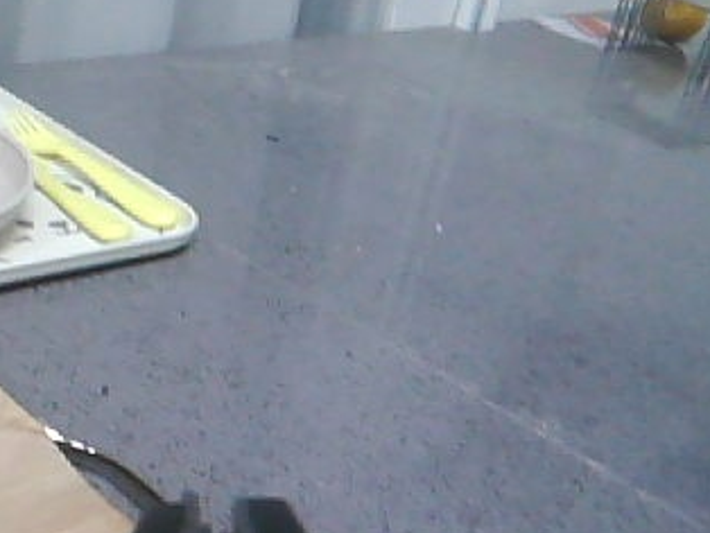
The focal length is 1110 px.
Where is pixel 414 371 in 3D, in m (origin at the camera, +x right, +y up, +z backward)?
(0.029, -0.051, -0.540)

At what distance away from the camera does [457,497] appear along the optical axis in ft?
1.48

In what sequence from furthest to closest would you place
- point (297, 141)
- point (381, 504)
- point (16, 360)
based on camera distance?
point (297, 141) → point (16, 360) → point (381, 504)

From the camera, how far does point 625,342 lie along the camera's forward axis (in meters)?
0.62

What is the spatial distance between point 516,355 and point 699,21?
968 mm

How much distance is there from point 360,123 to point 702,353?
1.167ft

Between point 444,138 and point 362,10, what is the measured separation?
339mm

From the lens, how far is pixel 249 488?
42.2 centimetres

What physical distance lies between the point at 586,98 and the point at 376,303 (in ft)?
1.95

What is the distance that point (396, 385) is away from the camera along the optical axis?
52.4 cm

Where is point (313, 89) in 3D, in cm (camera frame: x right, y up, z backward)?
(-3.6, 15.1, -95.2)

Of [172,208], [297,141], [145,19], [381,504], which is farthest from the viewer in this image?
[145,19]

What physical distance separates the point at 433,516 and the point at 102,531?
0.14 metres

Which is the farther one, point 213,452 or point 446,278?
point 446,278

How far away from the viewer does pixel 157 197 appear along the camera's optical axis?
24.94 inches

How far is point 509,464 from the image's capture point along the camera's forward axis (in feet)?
1.59

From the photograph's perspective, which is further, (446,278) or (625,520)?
(446,278)

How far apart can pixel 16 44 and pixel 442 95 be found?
14.80 inches

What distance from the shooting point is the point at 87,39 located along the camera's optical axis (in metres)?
0.92

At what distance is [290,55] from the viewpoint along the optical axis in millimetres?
1039

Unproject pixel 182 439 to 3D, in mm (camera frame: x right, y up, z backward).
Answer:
(-69, -70, -440)

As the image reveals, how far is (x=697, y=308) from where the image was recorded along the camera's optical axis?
692mm

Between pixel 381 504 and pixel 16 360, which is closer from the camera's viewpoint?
pixel 381 504
